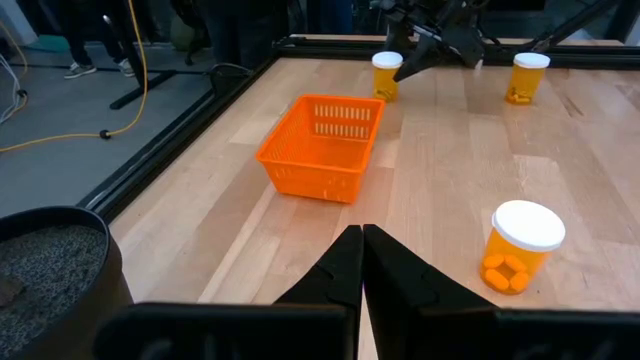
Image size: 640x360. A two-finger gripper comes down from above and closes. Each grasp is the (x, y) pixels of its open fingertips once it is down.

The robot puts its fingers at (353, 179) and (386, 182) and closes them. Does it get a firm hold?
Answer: No

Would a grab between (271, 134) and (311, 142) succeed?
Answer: Yes

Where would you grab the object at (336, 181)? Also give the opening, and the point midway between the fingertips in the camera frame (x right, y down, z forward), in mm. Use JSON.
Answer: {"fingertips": [[359, 148], [386, 160]], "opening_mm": 38, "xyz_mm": [58, -34, 382]}

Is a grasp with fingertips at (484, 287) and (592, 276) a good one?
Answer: No

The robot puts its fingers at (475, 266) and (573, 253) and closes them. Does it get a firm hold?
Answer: Yes

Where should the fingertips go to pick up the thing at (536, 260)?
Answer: [[473, 227], [564, 269]]

